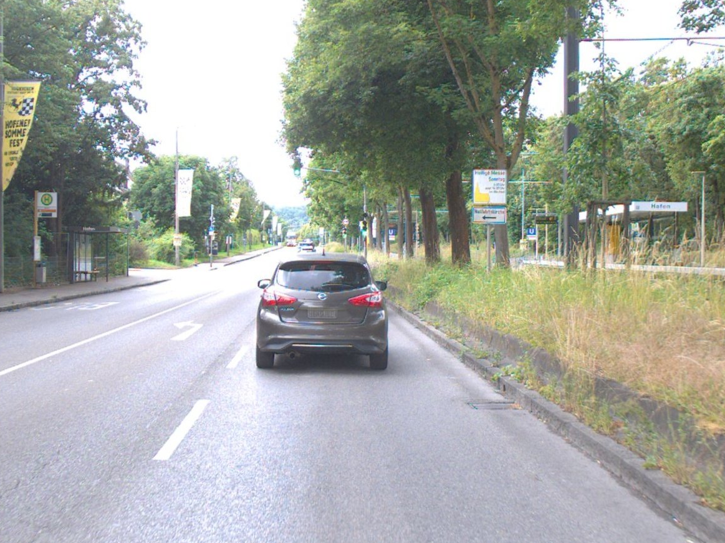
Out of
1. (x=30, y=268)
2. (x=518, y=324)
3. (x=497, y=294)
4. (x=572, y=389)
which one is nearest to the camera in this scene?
(x=572, y=389)

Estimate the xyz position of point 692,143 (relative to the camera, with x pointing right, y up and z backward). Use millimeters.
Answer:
(15881, 5867, -48706)

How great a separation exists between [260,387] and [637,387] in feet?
15.7

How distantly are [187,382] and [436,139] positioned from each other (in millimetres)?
19683

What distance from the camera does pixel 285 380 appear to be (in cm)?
1228

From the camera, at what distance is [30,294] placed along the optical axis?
3442cm

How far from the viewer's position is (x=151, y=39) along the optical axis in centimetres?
4472

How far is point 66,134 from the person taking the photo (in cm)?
3732

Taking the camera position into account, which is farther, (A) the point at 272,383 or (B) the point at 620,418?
(A) the point at 272,383

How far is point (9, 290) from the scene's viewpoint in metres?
35.0

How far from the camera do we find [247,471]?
7.25 m

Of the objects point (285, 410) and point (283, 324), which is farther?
point (283, 324)

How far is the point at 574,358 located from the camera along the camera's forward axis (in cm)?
1060

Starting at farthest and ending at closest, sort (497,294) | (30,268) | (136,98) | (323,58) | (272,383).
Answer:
(136,98)
(30,268)
(323,58)
(497,294)
(272,383)

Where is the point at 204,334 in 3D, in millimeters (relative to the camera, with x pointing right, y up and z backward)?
(-2942, -1111, -18708)

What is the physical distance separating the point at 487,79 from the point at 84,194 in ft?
79.0

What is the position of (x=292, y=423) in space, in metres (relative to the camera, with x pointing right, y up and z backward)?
(-0.64, -1.32, -9.19)

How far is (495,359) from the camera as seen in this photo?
1337 centimetres

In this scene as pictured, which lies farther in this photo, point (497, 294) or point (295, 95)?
point (295, 95)

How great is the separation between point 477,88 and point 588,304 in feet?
57.2

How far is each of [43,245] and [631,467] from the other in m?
38.1

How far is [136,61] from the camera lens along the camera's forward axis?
43812 millimetres

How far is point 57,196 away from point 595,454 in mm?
33314
